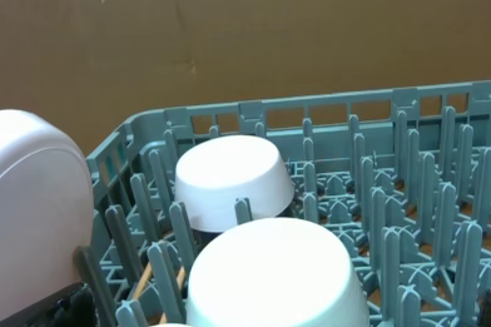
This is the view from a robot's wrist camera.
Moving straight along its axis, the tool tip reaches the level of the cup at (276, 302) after 3.6 in.
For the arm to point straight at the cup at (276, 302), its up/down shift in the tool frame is 3.4 in down.
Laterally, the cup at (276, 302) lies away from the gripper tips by 0.3 in left.
